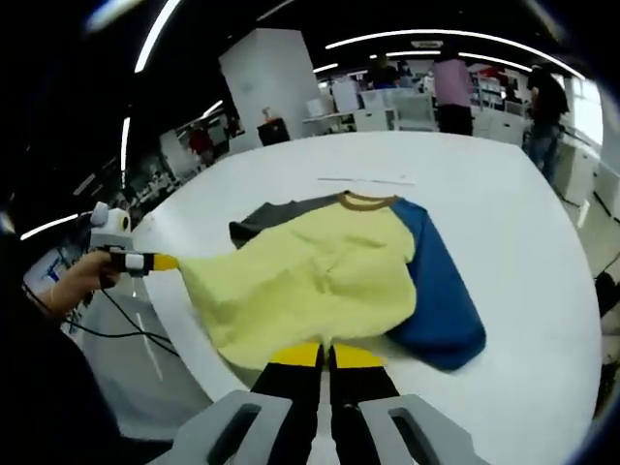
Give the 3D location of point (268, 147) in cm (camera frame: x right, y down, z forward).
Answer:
(-37.5, -72.4, 131.6)

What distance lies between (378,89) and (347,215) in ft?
7.284

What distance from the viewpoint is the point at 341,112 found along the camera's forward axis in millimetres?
2067

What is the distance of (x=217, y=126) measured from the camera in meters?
3.943

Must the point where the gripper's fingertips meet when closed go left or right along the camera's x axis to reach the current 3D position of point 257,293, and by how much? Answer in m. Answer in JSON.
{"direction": "left", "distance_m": 0.095}

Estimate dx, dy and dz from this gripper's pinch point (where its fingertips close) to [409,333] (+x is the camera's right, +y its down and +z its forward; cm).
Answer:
(8.4, 3.7, 6.7)

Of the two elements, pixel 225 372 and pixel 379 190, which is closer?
pixel 225 372

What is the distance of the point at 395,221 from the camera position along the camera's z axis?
354 mm

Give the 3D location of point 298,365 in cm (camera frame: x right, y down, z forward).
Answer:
(-1.0, 5.4, 8.4)

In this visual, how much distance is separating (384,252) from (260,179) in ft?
2.090

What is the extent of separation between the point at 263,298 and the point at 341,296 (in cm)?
10.0

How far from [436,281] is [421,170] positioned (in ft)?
1.285

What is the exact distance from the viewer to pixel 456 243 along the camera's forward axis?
28.6cm

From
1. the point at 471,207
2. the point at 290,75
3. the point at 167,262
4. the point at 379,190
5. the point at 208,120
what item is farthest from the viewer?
the point at 208,120

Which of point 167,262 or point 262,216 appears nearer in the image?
point 167,262

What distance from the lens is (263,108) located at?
7.639ft

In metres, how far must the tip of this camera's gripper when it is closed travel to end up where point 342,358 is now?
0.036

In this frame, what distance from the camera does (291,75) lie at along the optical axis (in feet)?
7.096

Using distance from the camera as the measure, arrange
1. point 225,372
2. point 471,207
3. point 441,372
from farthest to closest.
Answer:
point 471,207, point 225,372, point 441,372

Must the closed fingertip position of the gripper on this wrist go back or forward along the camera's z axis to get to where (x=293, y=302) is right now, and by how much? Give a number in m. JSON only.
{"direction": "forward", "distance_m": 0.131}

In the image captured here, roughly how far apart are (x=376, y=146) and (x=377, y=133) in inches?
10.14

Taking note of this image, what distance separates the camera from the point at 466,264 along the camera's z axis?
0.826ft

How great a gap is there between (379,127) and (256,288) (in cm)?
234.7

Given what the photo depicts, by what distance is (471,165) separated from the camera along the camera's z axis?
1.522 ft

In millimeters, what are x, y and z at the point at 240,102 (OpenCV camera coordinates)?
(-1234, -2247, 2386)

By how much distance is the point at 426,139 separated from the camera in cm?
68.8
